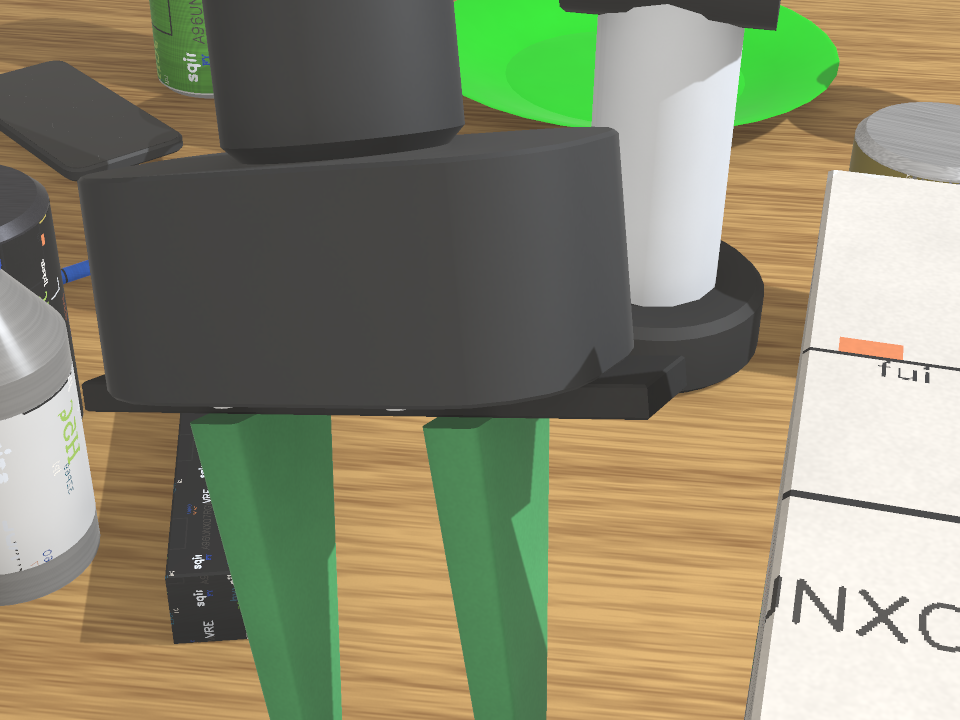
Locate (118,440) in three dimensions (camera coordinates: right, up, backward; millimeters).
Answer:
(-153, -34, -639)

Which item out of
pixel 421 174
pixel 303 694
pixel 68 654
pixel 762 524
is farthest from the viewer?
pixel 762 524

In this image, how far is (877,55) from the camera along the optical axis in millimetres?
1008

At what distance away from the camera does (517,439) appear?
10.56 inches

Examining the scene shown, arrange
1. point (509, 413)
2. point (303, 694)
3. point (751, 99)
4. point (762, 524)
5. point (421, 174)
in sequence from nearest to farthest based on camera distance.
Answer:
point (421, 174)
point (509, 413)
point (303, 694)
point (762, 524)
point (751, 99)

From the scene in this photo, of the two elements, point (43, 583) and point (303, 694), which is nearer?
point (303, 694)

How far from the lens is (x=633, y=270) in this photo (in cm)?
66.1

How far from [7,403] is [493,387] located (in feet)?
1.04

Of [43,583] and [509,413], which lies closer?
[509,413]

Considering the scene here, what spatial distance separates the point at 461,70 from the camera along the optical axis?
0.94m

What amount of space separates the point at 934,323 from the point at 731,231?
610 mm

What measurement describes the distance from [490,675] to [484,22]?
79.1cm

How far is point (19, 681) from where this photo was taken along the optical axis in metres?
0.52

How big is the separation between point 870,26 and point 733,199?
11.64 inches

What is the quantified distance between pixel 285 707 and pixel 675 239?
397mm

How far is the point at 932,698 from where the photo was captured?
0.14 meters

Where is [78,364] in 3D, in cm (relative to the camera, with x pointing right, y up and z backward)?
(-18.3, -0.2, -68.7)

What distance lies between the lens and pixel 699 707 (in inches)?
20.31

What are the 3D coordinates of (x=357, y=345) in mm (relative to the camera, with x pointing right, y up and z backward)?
(-20, 2, -243)

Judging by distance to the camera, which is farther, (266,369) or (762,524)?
(762,524)

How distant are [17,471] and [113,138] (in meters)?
0.38

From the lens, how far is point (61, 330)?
1.744 ft

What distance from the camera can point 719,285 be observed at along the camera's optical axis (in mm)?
684
